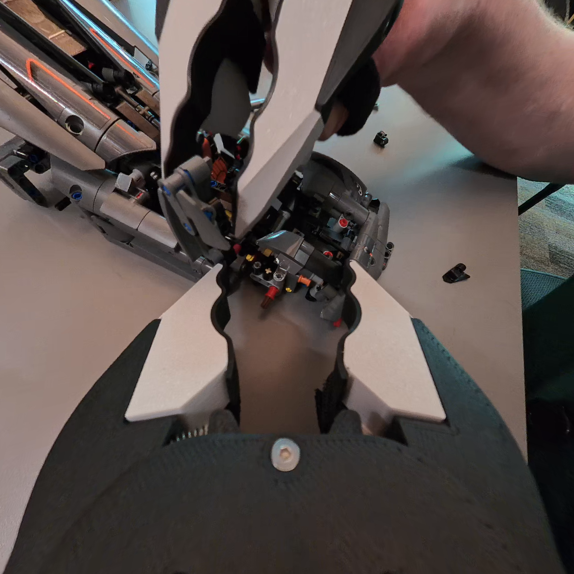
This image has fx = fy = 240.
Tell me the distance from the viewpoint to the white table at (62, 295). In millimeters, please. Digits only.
156
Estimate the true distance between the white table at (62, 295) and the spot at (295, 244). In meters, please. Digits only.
0.15
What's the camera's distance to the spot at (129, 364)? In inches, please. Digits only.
3
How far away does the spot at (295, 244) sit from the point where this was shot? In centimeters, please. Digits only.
14
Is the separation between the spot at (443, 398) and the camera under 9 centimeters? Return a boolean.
true
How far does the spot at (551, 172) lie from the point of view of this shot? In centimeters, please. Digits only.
25
